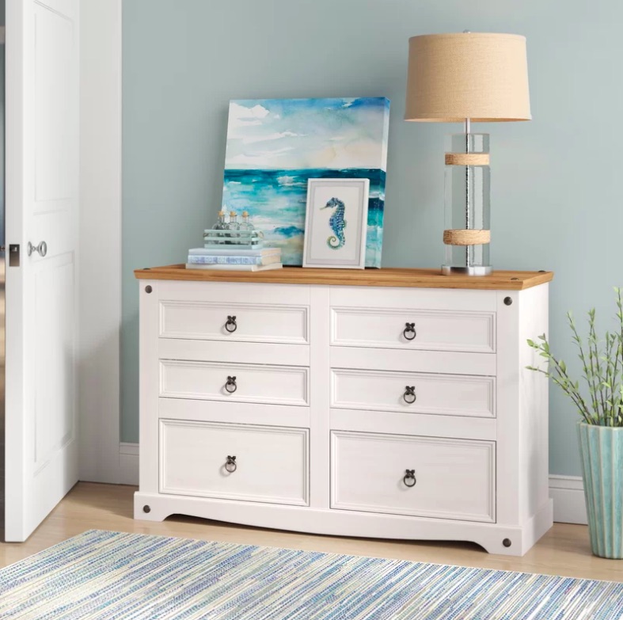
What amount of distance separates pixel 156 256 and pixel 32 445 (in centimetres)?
90

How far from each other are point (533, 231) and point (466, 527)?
40.6 inches

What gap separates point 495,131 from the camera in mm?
3301

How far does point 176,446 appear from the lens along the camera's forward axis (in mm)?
3244

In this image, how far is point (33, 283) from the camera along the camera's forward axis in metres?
3.20

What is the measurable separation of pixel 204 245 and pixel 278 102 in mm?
596

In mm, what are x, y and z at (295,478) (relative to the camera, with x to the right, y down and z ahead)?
(-51, 548, 3125)

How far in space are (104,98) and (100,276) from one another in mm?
687

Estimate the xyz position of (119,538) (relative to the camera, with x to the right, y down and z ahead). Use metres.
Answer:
(-0.61, 0.73, 3.08)

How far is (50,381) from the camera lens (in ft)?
11.2

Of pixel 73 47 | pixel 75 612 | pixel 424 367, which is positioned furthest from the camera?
pixel 73 47

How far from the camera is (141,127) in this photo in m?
3.70

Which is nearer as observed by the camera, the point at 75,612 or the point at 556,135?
the point at 75,612

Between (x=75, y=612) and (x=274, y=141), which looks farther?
(x=274, y=141)

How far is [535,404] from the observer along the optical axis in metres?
3.05

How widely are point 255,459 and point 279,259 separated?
72 centimetres

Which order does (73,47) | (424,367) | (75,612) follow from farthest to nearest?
1. (73,47)
2. (424,367)
3. (75,612)

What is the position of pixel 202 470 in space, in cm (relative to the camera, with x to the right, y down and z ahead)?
(-37, 54, 322)

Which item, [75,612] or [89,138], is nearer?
[75,612]

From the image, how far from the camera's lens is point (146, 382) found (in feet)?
10.7

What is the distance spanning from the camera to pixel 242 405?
3160mm

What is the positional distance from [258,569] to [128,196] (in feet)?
5.30

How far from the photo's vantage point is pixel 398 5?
11.1 feet
